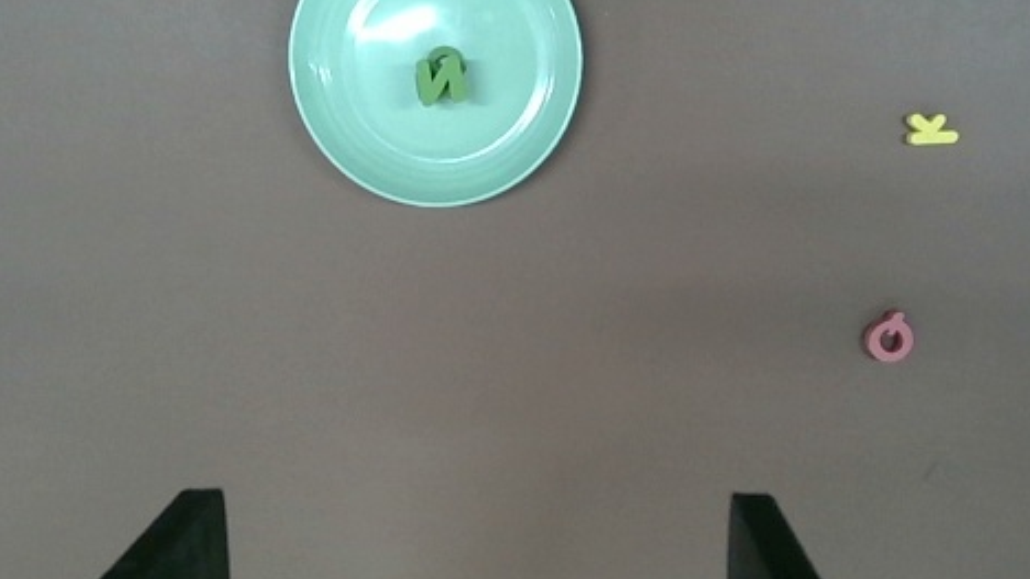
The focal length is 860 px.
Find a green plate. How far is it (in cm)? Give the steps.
Location: (432, 34)
Edges: (289, 58), (579, 58)
Span in pixels = 579 − 289 = 290 px
Physical span ≈ 19.9 cm
Depth = focal length × physical span ÷ span in pixels = 860 × 19.9 ÷ 290 = 59.0 cm
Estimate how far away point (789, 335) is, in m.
0.639
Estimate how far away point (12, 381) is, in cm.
64.6
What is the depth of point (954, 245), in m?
0.627
